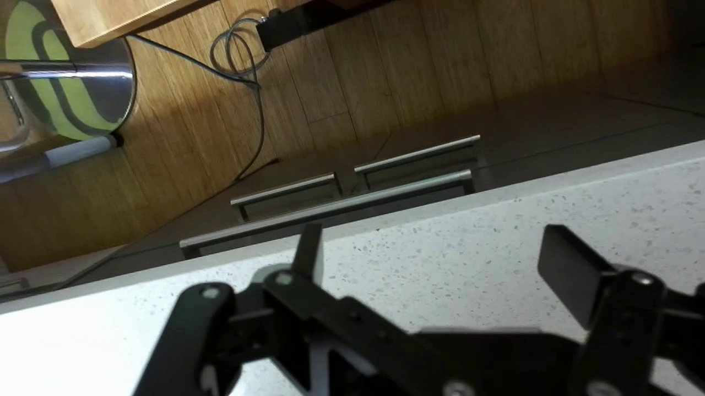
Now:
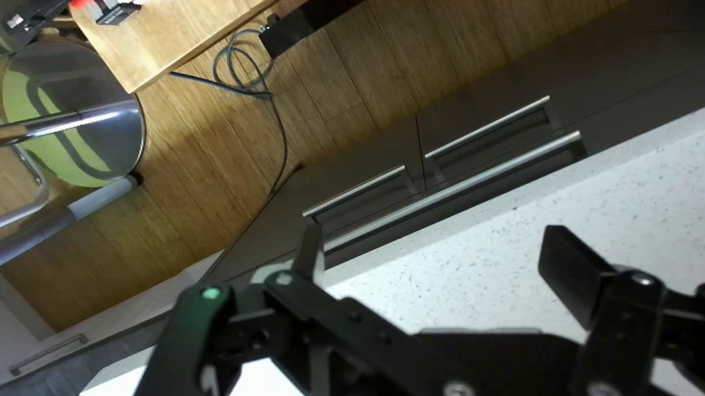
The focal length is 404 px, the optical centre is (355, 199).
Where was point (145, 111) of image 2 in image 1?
[138, 77]
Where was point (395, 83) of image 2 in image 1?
[382, 100]
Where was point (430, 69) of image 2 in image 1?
[418, 93]
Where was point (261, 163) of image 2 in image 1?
[240, 150]
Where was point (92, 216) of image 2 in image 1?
[67, 167]
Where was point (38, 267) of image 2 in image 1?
[7, 206]
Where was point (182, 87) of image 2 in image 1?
[177, 61]
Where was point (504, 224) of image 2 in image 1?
[364, 242]
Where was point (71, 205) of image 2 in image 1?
[48, 152]
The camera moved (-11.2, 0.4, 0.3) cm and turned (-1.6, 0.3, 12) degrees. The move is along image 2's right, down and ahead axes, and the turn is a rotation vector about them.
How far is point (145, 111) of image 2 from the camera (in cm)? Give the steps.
Match in image 1: (138, 77)
Lens distortion: small
With the camera's turn undone = (138, 77) rotated by (1.6, -0.3, -12) degrees = (112, 113)
Disparity in x = 112 - 145 = -33 px
Pixels from centre = 112 - 355 = -243 px
Depth = (focal length × move right - pixels from centre × move ahead) / disparity = (404 × (-11.2) - (-243) × 0.3) / (-33) = (-4524.8 - (-72.9)) / (-33) = -4451.9 / (-33) = 134.9 cm
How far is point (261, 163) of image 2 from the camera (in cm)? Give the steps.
Match in image 1: (240, 150)
Lens distortion: small
With the camera's turn undone = (240, 150) rotated by (1.6, -0.3, -12) degrees = (228, 164)
Disparity in x = 228 - 261 = -33 px
Pixels from centre = 228 - 355 = -127 px
Depth = (focal length × move right - pixels from centre × move ahead) / disparity = (404 × (-11.2) - (-127) × 0.3) / (-33) = (-4524.8 - (-38.1)) / (-33) = -4486.7 / (-33) = 136.0 cm
